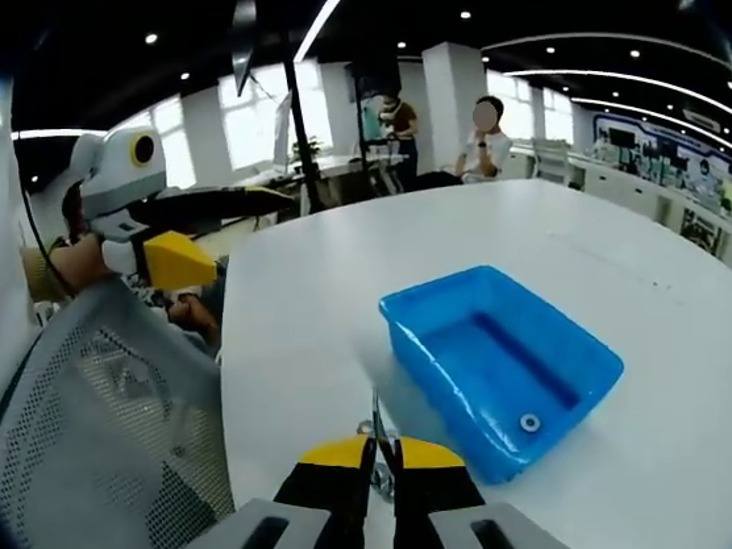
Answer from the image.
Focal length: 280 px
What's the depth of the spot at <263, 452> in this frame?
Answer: 16.4 cm or so.
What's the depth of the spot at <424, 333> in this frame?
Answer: 24.9 cm or so.
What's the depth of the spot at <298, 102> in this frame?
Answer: 74.4 cm or so.
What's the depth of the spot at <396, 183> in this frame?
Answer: 233.5 cm or so.
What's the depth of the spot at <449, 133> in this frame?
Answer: 342.1 cm or so.
